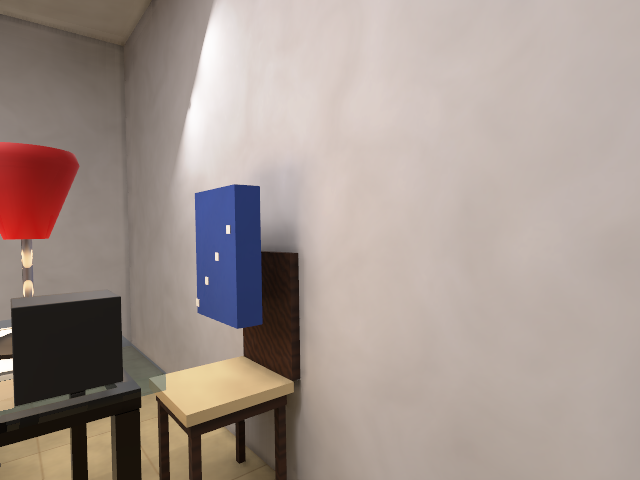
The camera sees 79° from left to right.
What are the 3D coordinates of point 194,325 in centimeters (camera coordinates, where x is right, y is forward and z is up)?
(-77.9, 240.7, -53.1)

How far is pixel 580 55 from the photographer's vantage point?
768 millimetres

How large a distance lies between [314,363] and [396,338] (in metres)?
0.437

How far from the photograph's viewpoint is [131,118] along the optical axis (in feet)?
11.314

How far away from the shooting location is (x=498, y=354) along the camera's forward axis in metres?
0.913

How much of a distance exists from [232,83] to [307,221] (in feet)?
3.026

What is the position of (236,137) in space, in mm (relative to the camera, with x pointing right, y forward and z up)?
(-411, 1908, 504)

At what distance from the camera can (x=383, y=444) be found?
1204mm

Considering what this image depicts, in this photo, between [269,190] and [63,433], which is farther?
[63,433]

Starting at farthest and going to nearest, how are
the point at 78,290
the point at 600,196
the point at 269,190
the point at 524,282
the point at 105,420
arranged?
the point at 78,290, the point at 105,420, the point at 269,190, the point at 524,282, the point at 600,196

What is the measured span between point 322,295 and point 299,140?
0.601m

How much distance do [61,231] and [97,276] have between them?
19.03 inches

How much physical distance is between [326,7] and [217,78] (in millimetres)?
901

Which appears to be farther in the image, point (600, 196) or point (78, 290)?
point (78, 290)

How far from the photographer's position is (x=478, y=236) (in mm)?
944

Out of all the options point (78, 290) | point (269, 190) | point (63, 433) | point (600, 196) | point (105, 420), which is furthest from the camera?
point (78, 290)

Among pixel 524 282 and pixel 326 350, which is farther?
pixel 326 350

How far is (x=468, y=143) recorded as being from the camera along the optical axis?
3.141ft

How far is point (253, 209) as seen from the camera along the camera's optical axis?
4.522ft

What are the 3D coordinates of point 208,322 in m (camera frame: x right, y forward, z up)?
(-0.643, 2.237, -0.476)

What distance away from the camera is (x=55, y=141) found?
327.7cm

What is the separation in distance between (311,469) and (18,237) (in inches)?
49.92

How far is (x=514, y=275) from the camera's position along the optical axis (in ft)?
2.884
